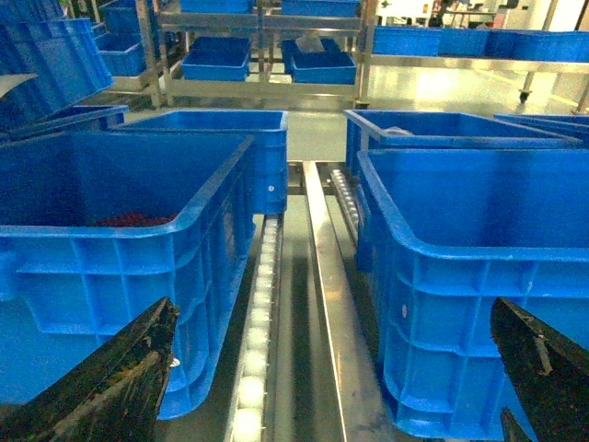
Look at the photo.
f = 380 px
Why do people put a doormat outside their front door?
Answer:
People use a doormat to wipe dirt off their shoes before going inside.
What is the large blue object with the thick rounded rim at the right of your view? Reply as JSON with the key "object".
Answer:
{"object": "plastic bin"}
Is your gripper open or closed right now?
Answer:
My gripper is open, with its two fingers far apart.
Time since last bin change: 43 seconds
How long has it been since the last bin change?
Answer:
It has been 43 seconds since the last bin change.
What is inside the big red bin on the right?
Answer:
That bin is blue, not red.
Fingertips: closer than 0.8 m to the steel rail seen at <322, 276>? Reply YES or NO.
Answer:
YES
